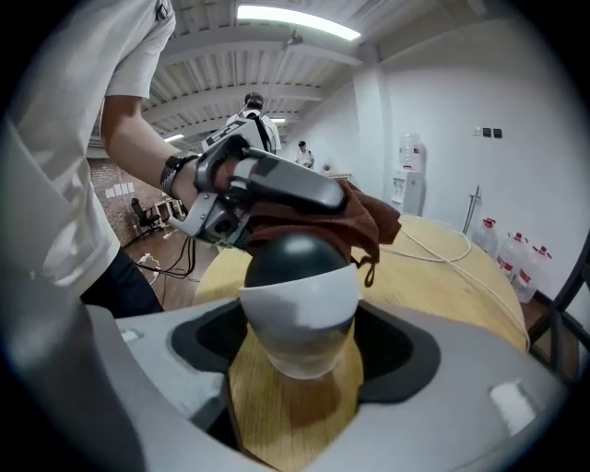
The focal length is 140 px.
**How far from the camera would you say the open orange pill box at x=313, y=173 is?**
not in the image

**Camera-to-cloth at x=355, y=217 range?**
about 9.3 centimetres

